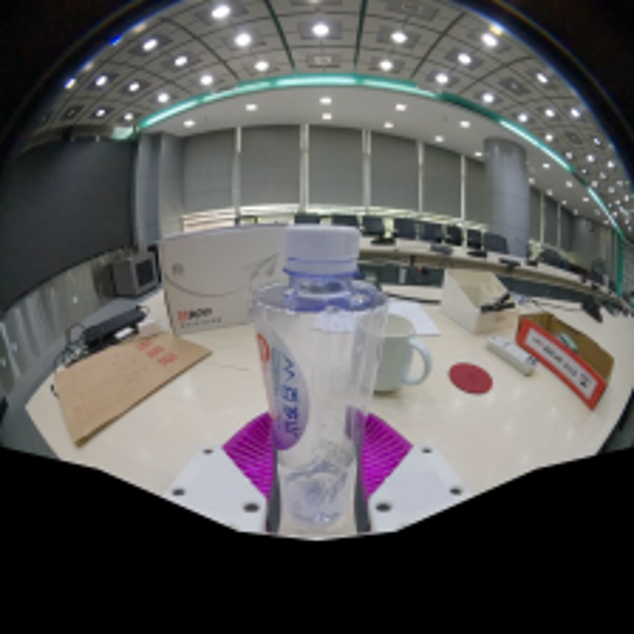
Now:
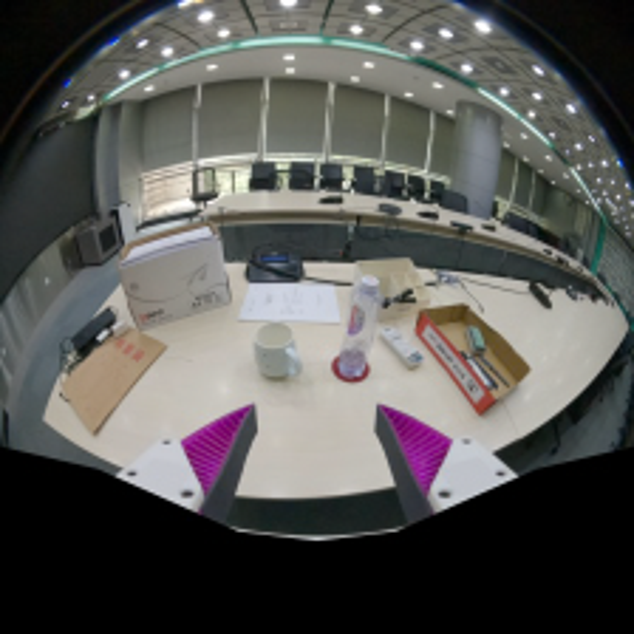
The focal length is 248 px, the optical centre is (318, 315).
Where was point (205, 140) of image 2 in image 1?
[246, 186]
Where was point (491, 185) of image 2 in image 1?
[524, 224]
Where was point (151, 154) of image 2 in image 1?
[192, 195]
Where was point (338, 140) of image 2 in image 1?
[377, 191]
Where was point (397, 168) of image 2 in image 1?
[435, 219]
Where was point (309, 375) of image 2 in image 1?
[425, 388]
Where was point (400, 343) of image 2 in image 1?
[512, 349]
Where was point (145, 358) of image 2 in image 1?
[178, 362]
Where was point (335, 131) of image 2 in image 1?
[373, 182]
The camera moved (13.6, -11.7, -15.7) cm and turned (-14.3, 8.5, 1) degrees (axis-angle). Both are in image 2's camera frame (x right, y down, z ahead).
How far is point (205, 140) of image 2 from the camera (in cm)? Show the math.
Match in image 1: (246, 186)
Lens distortion: too large to triangulate
Estimated depth ≈ 363.2 cm
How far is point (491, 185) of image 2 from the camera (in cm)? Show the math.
Match in image 1: (524, 224)
Lens distortion: too large to triangulate
Estimated depth ≈ 322.3 cm
